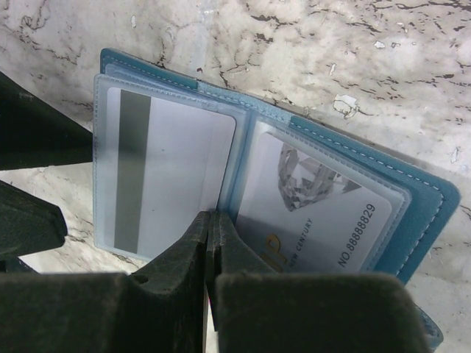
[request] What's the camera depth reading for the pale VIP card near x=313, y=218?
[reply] 11.3 centimeters
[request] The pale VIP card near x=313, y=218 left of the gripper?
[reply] no
